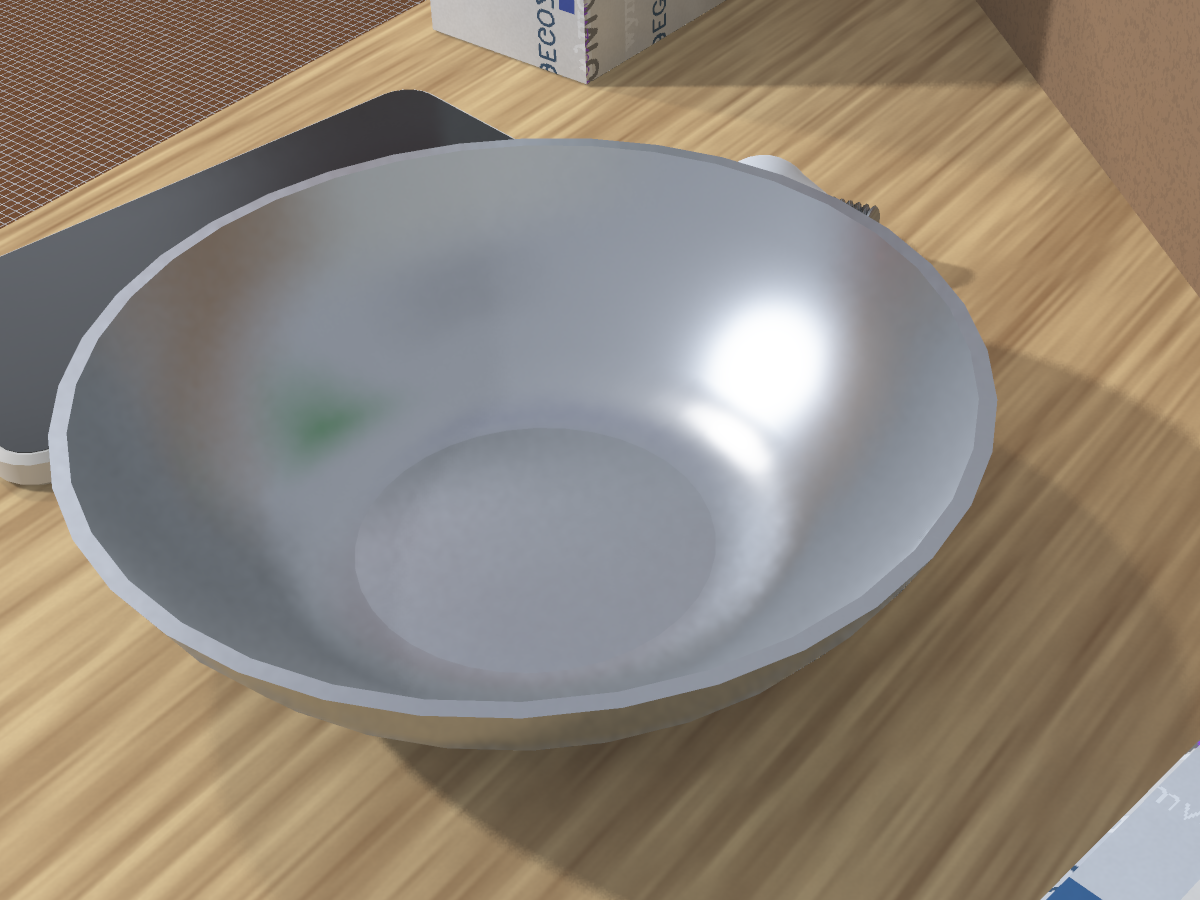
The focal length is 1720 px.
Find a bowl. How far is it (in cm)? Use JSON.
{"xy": [523, 438], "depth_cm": 34.4}
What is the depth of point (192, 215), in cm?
40.5
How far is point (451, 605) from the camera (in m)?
0.308
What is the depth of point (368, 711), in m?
0.237
